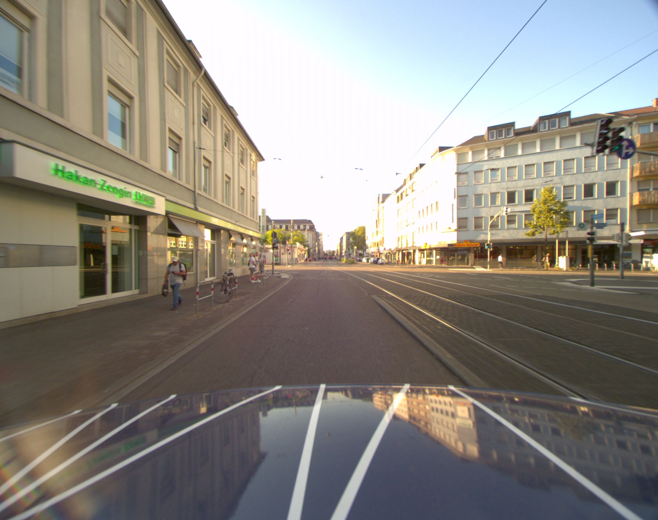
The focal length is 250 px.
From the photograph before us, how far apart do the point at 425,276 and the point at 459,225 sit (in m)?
19.5

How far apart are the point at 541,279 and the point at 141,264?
23.1 meters

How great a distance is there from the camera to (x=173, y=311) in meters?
7.08

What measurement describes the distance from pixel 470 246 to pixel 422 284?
23.1 meters

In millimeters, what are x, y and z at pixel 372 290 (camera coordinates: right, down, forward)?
(1980, 1416, 11404)

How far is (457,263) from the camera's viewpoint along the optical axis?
136 ft

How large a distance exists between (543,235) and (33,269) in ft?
137

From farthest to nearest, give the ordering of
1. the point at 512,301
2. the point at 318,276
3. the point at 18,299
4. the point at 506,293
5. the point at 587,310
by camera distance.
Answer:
the point at 318,276 > the point at 506,293 > the point at 512,301 > the point at 587,310 > the point at 18,299

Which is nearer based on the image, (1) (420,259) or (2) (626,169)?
(2) (626,169)

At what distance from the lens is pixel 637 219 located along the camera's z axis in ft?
91.9

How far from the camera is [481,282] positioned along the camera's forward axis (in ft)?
48.6

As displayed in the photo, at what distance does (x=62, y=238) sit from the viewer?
6.10 meters

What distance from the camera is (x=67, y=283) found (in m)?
6.24

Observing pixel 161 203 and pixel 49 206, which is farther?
pixel 161 203

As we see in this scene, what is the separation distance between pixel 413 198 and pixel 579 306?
143ft

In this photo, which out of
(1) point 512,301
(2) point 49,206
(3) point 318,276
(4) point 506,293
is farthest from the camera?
(3) point 318,276

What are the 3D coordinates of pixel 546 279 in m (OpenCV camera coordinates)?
(14.96, 1.36, 17.51)

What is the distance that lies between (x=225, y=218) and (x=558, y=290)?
739 inches

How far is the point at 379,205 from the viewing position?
252ft

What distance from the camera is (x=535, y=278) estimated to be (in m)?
18.2

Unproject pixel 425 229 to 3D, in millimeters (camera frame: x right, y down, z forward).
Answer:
(16186, -5085, 42317)

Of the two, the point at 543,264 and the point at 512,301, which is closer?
the point at 512,301

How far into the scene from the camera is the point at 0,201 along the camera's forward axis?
4.91 meters
